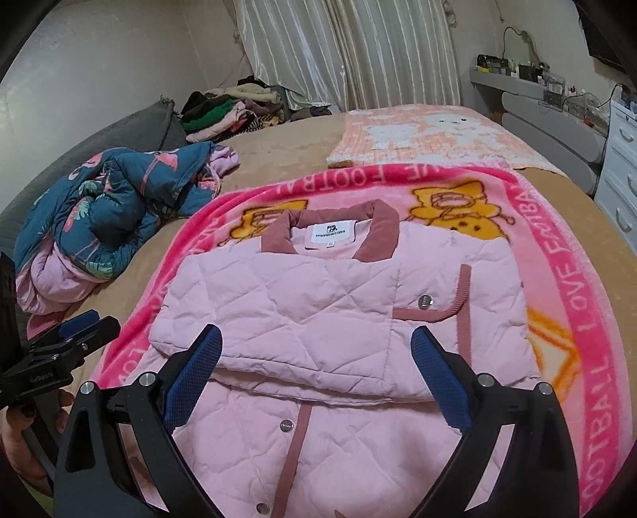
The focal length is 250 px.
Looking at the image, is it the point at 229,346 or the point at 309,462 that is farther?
the point at 229,346

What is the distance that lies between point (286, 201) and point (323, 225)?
0.185m

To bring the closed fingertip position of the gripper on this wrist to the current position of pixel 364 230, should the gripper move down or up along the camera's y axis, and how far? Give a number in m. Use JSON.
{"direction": "up", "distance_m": 0.088}

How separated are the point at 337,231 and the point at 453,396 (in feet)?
1.202

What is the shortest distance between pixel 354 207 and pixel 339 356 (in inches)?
11.94

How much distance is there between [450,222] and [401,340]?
0.288 m

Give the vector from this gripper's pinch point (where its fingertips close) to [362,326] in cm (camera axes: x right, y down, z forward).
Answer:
(4.3, 2.6, 9.9)

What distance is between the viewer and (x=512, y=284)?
0.212 meters

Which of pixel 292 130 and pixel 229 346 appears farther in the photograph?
pixel 292 130

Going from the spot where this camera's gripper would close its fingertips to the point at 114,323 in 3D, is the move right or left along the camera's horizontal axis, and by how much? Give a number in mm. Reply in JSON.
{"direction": "left", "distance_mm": 160}

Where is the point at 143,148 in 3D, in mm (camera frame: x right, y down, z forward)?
(-1261, -822, 1306)

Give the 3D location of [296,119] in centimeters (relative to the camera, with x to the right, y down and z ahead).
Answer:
(-20.2, -138.7, 210.4)

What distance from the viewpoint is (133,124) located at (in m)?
1.242

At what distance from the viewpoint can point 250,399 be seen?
235mm

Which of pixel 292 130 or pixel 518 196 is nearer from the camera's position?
pixel 518 196

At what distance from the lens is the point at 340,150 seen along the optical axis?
79.5cm

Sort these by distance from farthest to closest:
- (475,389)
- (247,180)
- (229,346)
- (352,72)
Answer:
(352,72) → (247,180) → (229,346) → (475,389)

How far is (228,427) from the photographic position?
209 mm

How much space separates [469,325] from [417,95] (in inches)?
105.26

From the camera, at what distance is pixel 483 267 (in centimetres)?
24.1

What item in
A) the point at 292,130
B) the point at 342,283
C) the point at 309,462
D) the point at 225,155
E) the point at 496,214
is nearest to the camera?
the point at 309,462

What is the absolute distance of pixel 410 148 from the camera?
26.85 inches

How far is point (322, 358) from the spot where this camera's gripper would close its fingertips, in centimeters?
9.6

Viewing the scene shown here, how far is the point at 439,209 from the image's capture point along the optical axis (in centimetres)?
42.6

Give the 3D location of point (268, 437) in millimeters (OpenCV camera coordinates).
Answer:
(-49, 178, 197)

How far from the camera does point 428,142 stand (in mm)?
704

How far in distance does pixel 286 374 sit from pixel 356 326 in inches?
3.22
